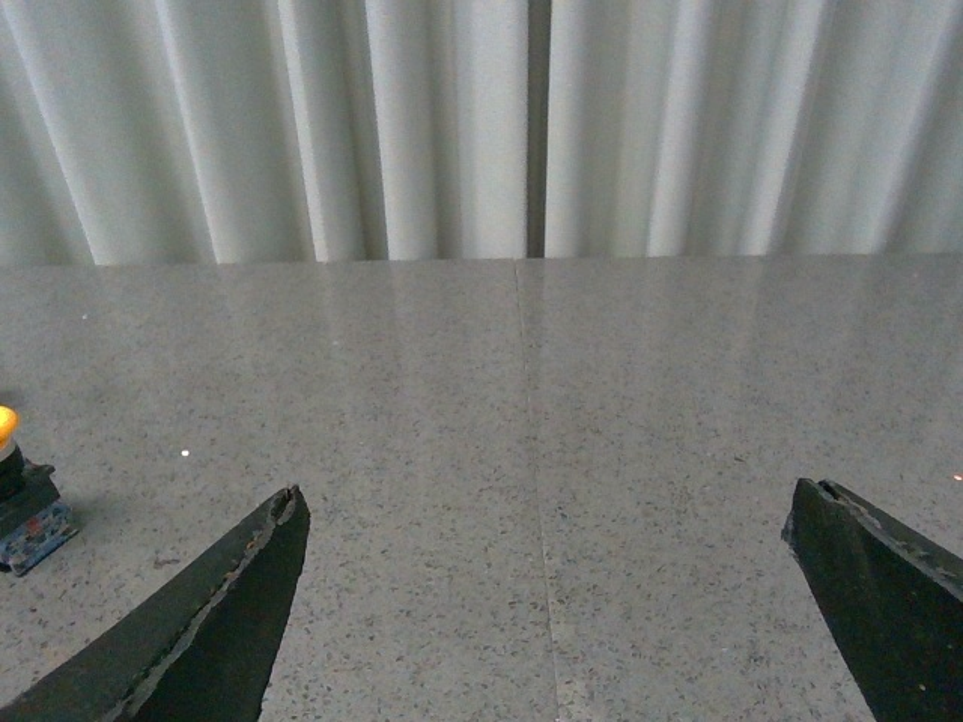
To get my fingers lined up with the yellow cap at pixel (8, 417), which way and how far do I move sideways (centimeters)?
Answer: left: 23.0 centimeters
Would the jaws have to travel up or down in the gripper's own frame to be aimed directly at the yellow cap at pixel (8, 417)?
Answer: down
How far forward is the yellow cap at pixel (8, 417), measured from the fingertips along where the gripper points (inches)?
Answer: 6.0 inches
